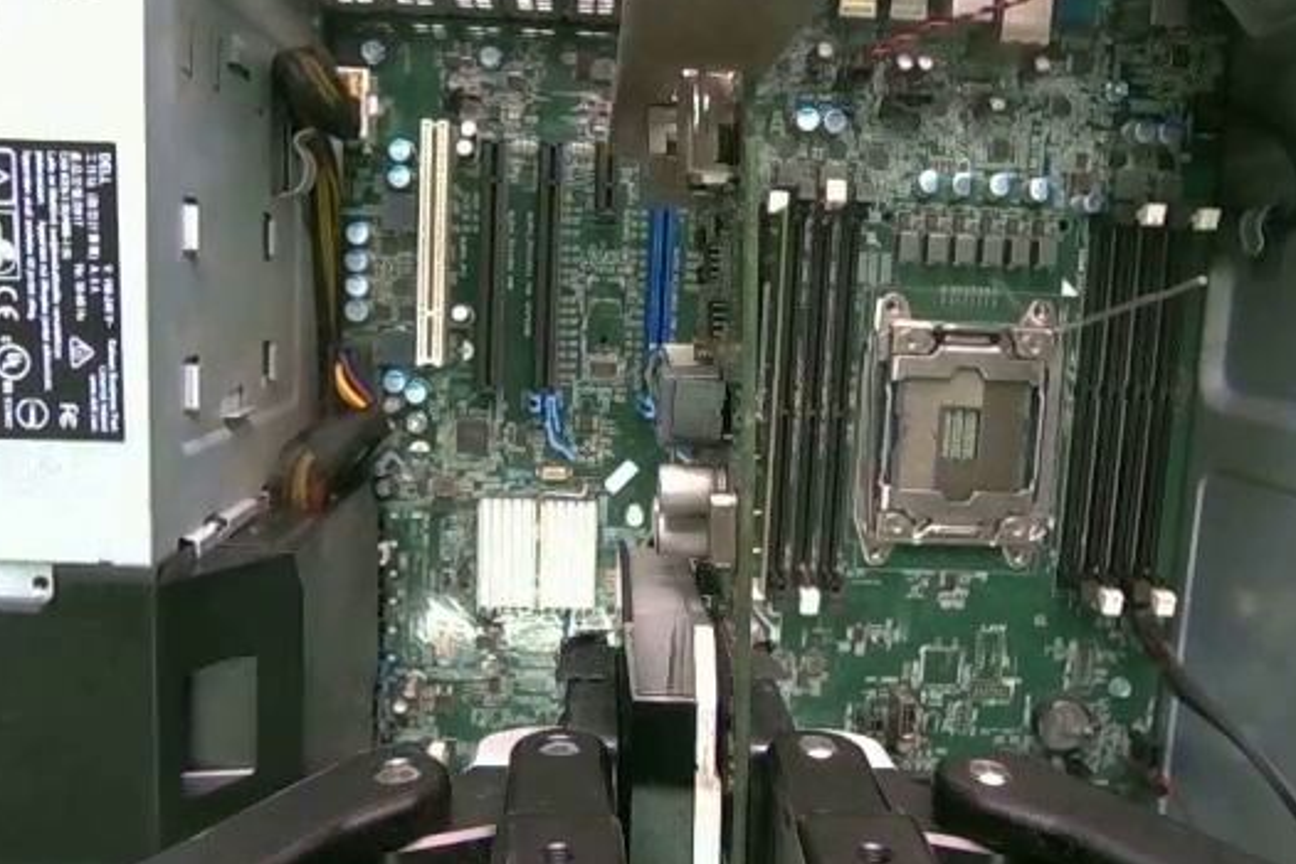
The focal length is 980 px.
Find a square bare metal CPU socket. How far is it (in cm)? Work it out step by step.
Pixel: (956, 435)
Opposite edges: (952, 543), (963, 324)
Size in the image = √((963 - 952)² + (543 - 324)²) = 219 px
Actual size ≈ 8.3 cm
Distance = focal length · actual size / size in the image = 980 · 8.3 / 219 = 37.1 cm
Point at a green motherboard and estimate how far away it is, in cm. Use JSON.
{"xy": [963, 181], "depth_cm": 35.2}
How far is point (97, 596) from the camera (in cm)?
21.5
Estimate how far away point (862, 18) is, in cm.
34.0
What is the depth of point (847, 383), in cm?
36.1
